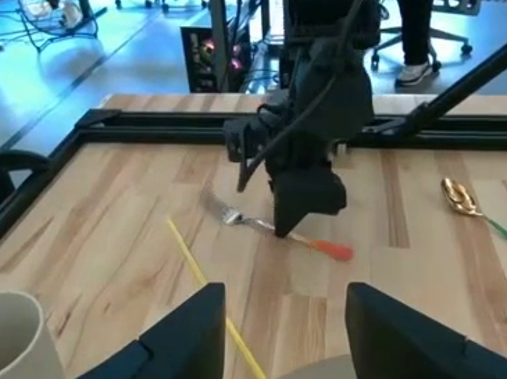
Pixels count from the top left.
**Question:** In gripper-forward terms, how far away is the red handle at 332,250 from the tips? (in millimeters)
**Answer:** That'd be 358 mm.

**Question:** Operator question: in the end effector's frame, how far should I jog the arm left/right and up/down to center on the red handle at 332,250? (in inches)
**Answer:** Go 3.2 in right and 5.3 in down.

